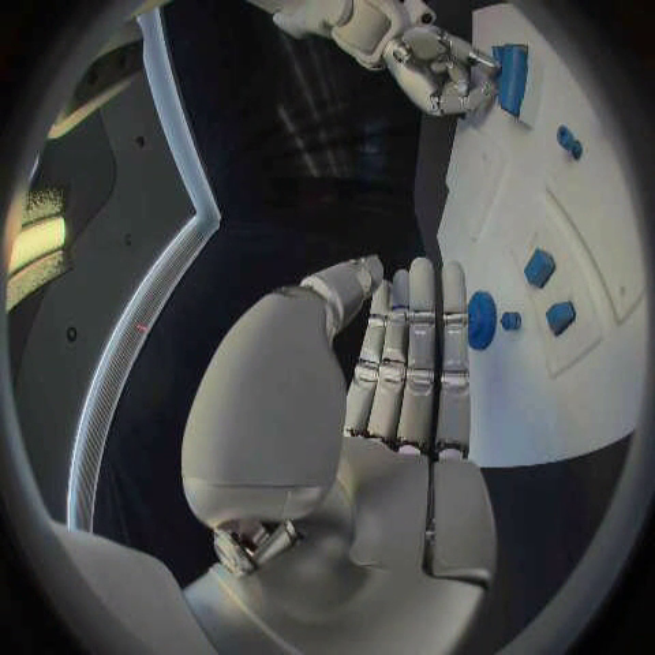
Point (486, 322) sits 0.182 metres from the camera.
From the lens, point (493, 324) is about 0.177 metres away.
